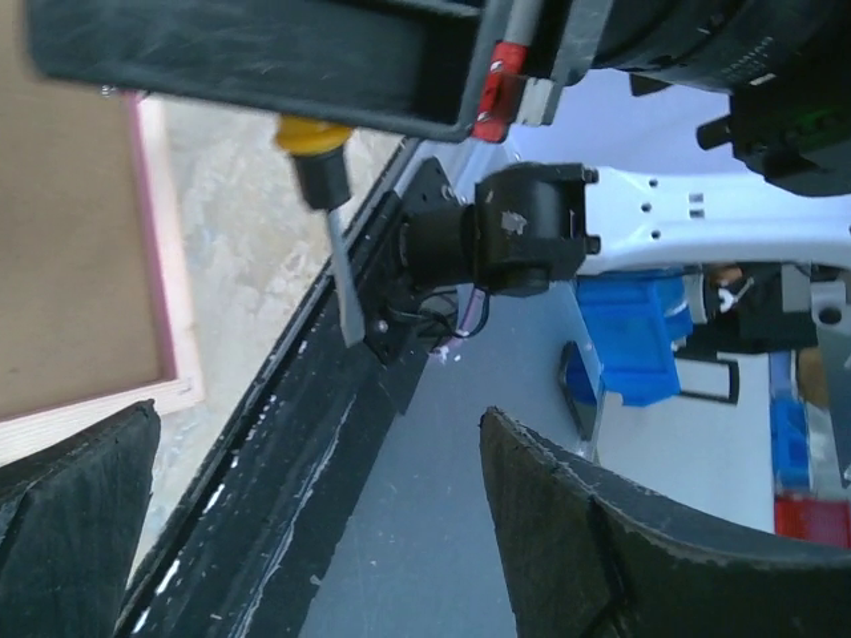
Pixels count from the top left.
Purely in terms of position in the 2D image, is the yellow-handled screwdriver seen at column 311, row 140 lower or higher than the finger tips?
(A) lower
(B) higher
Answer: B
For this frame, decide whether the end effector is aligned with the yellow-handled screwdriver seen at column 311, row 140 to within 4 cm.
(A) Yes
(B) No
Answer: B
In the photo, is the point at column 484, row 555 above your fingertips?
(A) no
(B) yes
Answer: A
